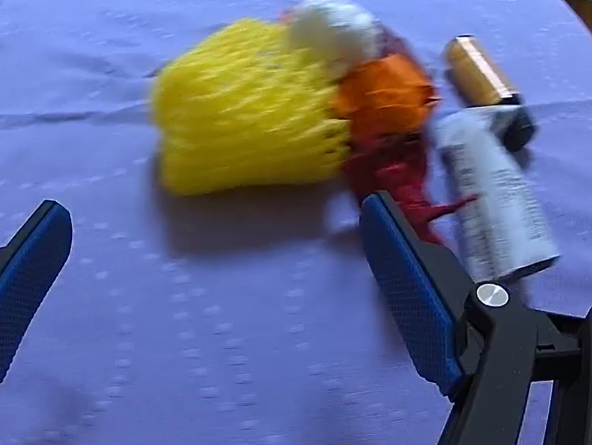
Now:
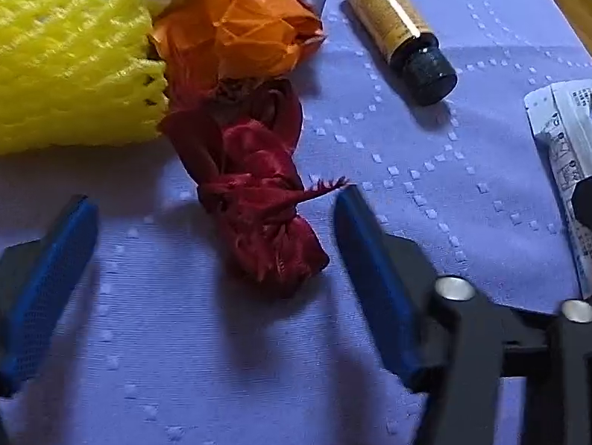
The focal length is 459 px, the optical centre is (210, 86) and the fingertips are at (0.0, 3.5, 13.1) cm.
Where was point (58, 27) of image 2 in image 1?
[269, 94]
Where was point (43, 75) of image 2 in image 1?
[258, 130]
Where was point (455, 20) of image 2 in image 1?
[531, 82]
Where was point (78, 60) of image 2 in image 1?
[284, 119]
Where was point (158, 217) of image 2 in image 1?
[329, 239]
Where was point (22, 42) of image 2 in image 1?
[244, 105]
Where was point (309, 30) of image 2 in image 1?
[430, 96]
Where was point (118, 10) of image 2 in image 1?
[310, 82]
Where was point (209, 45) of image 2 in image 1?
[369, 108]
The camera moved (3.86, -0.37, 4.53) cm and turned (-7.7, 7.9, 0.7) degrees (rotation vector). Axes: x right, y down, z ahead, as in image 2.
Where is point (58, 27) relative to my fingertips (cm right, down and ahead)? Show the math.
Match in image 1: (269, 94)
Lens distortion: small
Corrected for the turn = (269, 94) rotated by (7.7, -7.9, -0.7) degrees = (205, 32)
Shift in x = 205 − 58 = 147 px
Pixels from centre = 205 − 210 = -5 px
Depth = (focal length × move right − pixels from centre × move ahead) / shift = (459 × 3.86 − (-5) × 4.53) / 147 = (1771.74 − (-22.65)) / 147 = 1794.39 / 147 = 12.2 cm
Right of the camera ≈ -4.2 cm
Down from the camera ≈ -1.6 cm
From the fingertips = (right, down, depth) − fingertips = (-4.2, -1.6, 12.2) − (0.0, 3.5, 13.1) = (-4.2, -5.1, -0.9) cm
If I closed now, would that point be between the fingertips? no
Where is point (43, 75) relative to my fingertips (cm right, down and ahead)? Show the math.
Match in image 1: (258, 130)
Lens distortion: small
Corrected for the turn = (258, 130) rotated by (7.7, -7.9, -0.7) degrees = (195, 68)
Shift in x = 195 − 43 = 152 px
Pixels from centre = 195 − 210 = -15 px
Depth = (focal length × move right − pixels from centre × move ahead) / shift = (459 × 3.86 − (-15) × 4.53) / 152 = (1771.74 − (-67.95)) / 152 = 1839.69 / 152 = 12.1 cm
Right of the camera ≈ -4.6 cm
Down from the camera ≈ -0.3 cm
From the fingertips = (right, down, depth) − fingertips = (-4.6, -0.3, 12.1) − (0.0, 3.5, 13.1) = (-4.6, -3.8, -1.0) cm
If I closed now, would that point be between the fingertips? no
